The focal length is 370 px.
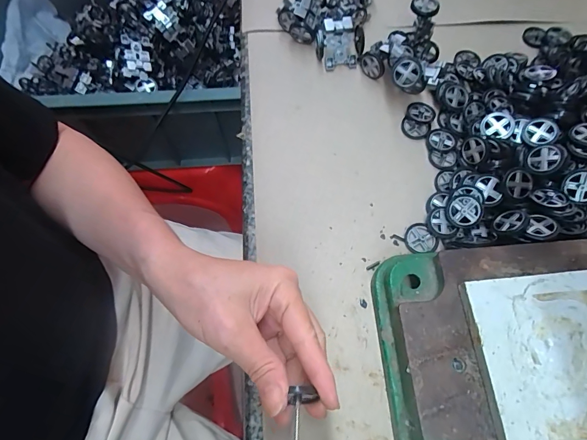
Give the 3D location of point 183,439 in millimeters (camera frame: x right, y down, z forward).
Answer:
(-126, 252, 437)

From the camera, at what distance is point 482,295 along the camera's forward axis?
23.8 centimetres

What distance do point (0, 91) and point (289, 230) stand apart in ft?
0.764

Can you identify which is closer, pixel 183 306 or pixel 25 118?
pixel 183 306

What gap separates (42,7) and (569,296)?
0.864 meters

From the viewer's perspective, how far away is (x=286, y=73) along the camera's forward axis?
0.388 meters

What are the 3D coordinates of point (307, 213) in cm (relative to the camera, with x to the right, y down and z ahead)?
(1.3, -0.6, 32.2)

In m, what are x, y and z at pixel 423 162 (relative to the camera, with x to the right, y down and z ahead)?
(0.120, -0.054, 0.338)

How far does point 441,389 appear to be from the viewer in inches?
8.96

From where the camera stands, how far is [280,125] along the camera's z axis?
35.9 cm

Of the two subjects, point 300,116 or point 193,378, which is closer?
point 300,116

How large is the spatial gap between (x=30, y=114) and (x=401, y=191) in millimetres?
309

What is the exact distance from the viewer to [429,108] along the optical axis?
35.6 cm

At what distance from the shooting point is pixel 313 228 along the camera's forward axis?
0.314 metres

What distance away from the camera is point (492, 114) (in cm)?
32.1

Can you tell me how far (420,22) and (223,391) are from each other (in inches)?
30.42

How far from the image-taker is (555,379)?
0.217 meters

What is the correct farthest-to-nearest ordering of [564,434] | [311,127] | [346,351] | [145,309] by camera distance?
[145,309] > [311,127] > [346,351] > [564,434]

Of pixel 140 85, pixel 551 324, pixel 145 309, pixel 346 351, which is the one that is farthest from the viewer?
pixel 140 85

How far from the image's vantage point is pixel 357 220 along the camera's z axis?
1.044 ft

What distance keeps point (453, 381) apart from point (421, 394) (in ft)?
0.073

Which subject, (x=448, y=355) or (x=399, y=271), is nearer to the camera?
(x=448, y=355)

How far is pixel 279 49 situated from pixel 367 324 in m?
0.297
